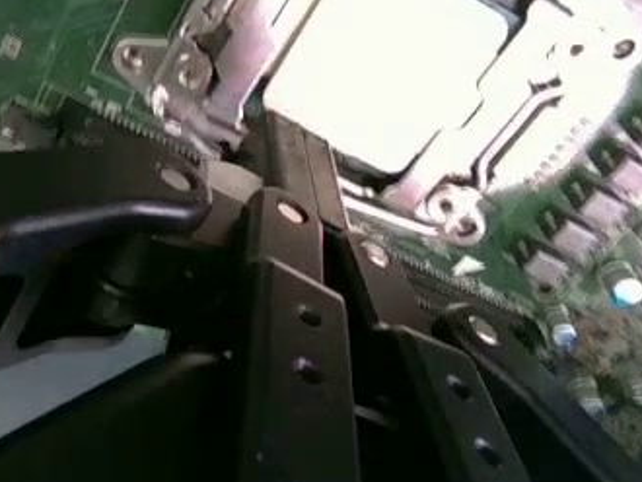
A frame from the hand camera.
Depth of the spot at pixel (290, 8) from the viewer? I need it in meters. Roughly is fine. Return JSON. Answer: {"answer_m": 0.16}
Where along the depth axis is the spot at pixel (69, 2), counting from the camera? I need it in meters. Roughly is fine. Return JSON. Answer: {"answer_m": 0.16}
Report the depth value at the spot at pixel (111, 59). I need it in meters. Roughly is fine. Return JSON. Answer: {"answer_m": 0.17}
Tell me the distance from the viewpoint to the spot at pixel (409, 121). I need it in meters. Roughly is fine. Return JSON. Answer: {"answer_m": 0.18}
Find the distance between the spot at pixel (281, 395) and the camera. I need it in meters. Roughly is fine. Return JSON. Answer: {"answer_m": 0.08}
